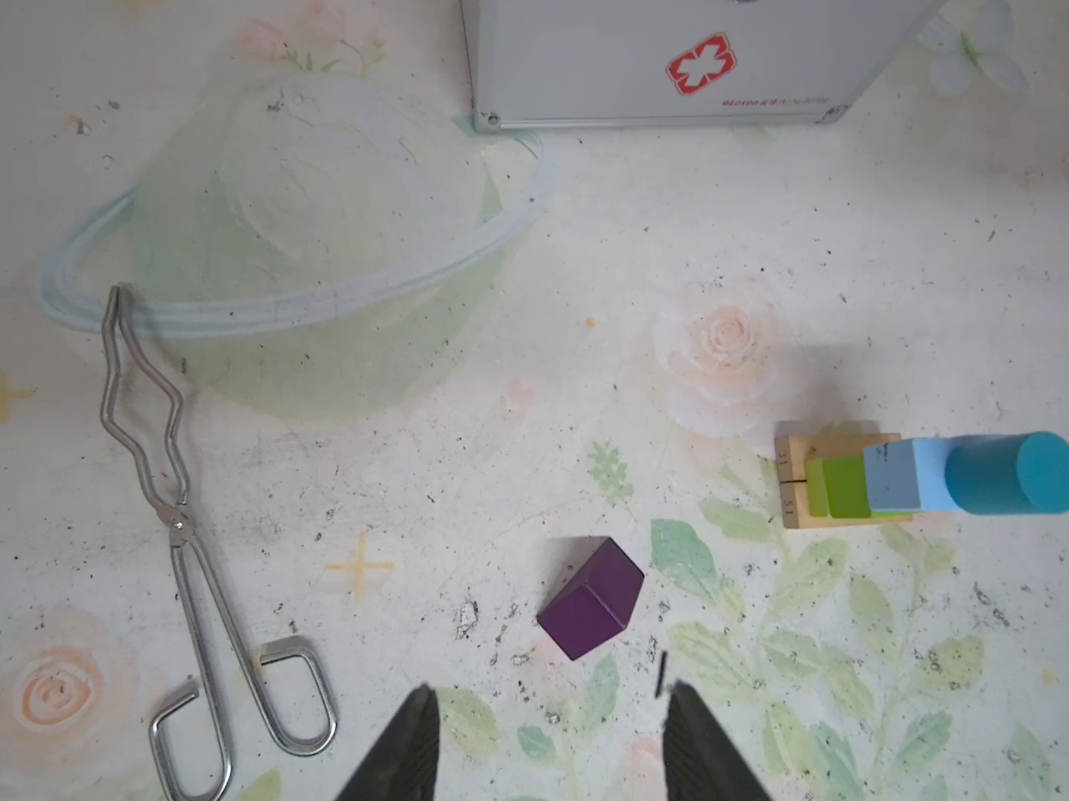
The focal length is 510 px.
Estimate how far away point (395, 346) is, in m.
0.282
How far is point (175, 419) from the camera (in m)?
0.248
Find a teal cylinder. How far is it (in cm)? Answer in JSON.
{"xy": [1010, 474], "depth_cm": 19.5}
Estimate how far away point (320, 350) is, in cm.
27.5
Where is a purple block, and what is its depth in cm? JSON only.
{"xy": [590, 610], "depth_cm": 25.3}
